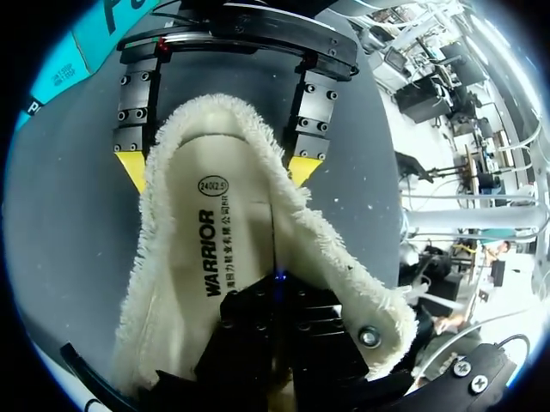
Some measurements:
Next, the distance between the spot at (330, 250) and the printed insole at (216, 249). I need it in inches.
2.4 in
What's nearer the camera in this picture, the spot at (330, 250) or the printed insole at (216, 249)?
the spot at (330, 250)
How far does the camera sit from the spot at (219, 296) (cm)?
9.2 cm
